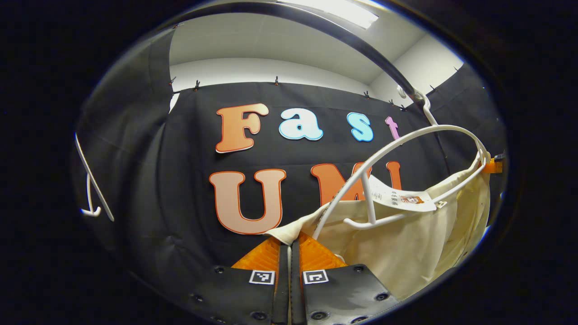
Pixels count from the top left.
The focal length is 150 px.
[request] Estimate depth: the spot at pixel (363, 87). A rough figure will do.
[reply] ~2015 millimeters.
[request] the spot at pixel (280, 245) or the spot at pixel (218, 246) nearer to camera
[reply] The spot at pixel (280, 245).
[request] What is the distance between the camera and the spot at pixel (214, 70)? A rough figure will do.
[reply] ~1178 millimeters.
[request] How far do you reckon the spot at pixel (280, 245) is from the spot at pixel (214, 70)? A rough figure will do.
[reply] ~1920 millimeters.
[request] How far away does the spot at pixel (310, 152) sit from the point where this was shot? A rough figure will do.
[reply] ~661 millimeters.
